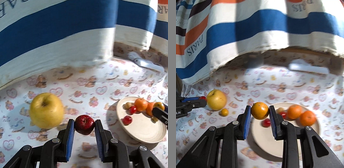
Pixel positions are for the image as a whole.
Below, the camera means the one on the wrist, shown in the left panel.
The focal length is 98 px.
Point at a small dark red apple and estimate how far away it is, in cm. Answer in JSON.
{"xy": [84, 124], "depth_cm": 11.4}
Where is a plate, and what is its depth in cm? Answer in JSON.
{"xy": [144, 132], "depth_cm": 23.4}
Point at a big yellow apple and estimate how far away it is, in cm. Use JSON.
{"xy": [46, 110], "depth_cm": 18.7}
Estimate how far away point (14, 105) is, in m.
0.237
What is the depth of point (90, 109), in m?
0.296
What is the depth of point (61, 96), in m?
0.269
